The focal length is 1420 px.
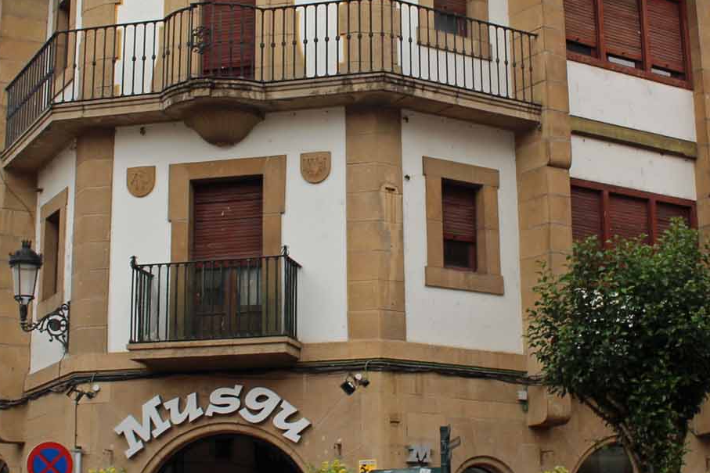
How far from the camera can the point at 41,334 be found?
68.6 feet

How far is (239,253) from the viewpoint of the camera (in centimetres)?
1909

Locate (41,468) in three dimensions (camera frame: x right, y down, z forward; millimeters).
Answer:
(-3730, 2753, 17091)

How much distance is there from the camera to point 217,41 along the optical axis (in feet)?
64.3

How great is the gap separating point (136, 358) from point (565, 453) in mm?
5979

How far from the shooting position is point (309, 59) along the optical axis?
1923 cm

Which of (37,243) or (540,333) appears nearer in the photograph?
(540,333)

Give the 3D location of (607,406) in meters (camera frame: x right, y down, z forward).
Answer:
(2.82, 1.90, 15.92)

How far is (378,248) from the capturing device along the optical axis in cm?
1854

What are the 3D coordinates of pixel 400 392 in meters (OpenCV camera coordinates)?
(0.58, 1.99, 18.21)

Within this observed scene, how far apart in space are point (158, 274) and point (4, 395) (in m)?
4.13

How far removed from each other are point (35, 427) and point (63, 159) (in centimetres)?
383

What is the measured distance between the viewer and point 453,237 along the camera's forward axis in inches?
772

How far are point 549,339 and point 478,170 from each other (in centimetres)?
381

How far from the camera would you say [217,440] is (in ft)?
61.3

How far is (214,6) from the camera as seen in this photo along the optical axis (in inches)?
769

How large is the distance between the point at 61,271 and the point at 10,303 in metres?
2.11

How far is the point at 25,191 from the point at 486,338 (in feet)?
25.1

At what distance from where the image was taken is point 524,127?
20.1 metres
